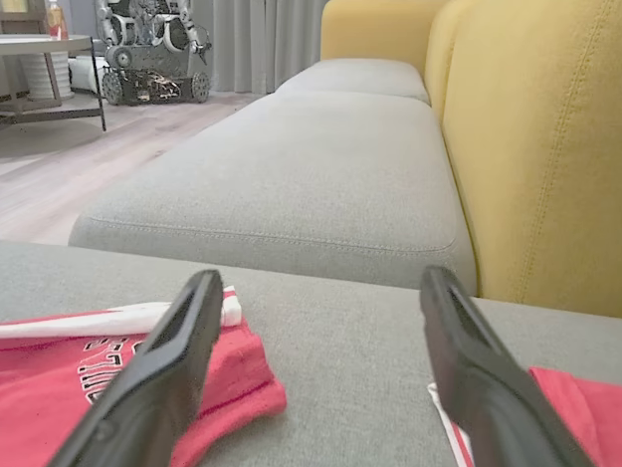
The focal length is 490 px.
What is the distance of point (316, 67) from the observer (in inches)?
94.06

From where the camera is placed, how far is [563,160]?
481mm

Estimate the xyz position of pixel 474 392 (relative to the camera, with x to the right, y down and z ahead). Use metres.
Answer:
(0.026, 0.026, 0.078)

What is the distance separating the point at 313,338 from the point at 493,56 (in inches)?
24.50

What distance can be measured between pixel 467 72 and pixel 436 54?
2.898 ft

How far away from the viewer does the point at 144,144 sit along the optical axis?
2330 mm

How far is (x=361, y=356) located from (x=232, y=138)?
2.248 feet

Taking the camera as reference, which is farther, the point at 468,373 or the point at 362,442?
the point at 362,442

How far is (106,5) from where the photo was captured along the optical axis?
3.386 m

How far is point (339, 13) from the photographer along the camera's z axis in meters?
2.776

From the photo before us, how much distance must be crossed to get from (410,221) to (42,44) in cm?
201.8

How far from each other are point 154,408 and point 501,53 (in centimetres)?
75.8

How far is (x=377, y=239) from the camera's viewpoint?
2.012 ft

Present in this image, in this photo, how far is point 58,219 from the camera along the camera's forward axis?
58.63 inches

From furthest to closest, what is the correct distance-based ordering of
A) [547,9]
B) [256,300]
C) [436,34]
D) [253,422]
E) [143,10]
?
[143,10]
[436,34]
[547,9]
[256,300]
[253,422]

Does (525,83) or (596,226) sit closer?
(596,226)

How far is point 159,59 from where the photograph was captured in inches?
130.10

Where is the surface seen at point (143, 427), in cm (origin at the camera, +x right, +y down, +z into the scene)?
(-2.5, 2.9, 7.1)

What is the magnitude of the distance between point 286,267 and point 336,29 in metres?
2.511

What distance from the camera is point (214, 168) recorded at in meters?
0.761

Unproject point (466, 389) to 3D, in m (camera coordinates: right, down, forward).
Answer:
(0.026, 0.026, 0.080)

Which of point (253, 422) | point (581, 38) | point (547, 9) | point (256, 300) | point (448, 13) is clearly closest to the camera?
point (253, 422)

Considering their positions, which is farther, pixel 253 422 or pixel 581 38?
pixel 581 38
